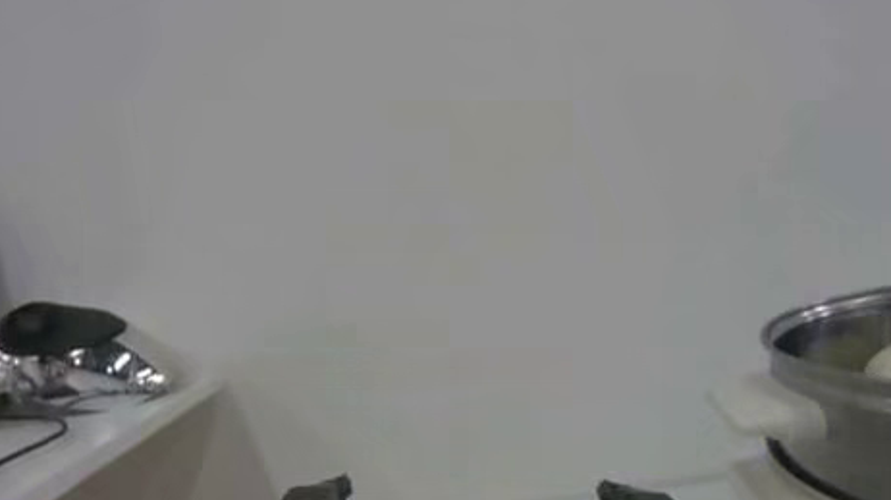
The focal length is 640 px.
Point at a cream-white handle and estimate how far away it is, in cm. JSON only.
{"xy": [764, 410], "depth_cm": 36.6}
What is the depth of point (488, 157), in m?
0.658
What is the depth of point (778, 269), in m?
0.665
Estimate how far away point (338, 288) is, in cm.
69.1
